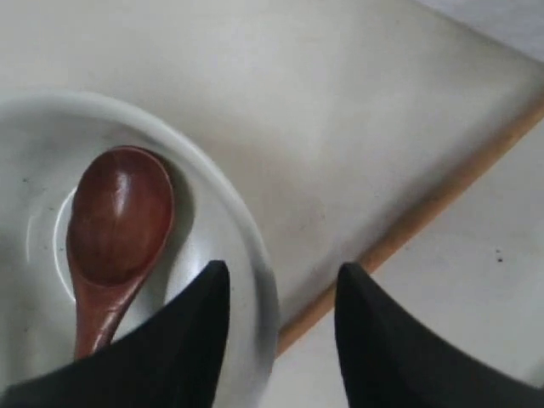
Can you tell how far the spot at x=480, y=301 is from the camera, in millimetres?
163 millimetres
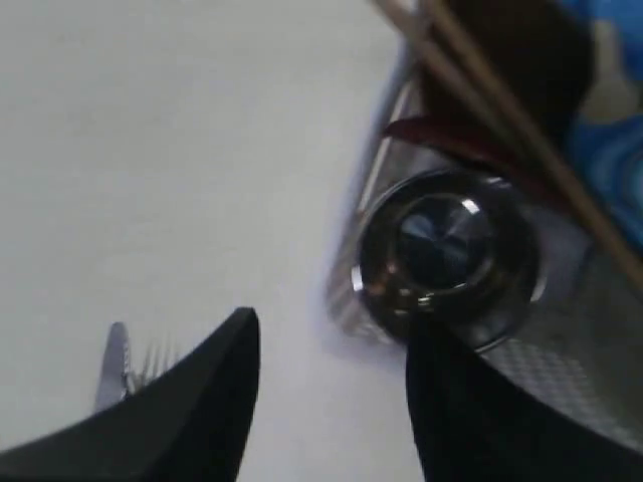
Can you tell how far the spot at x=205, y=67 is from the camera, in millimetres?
273 millimetres
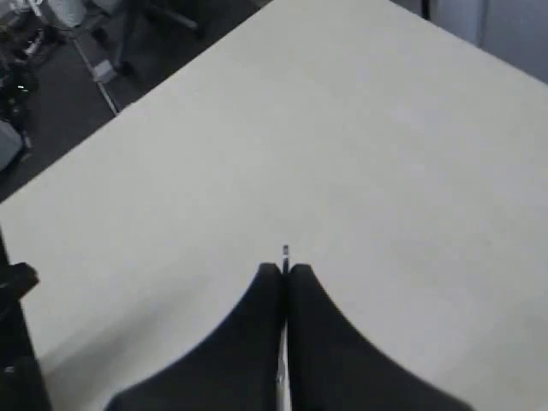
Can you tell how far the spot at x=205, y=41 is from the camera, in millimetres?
1875 millimetres
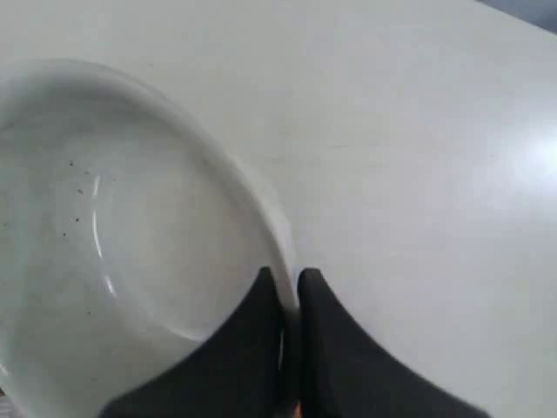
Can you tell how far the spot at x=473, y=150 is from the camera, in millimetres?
429 millimetres
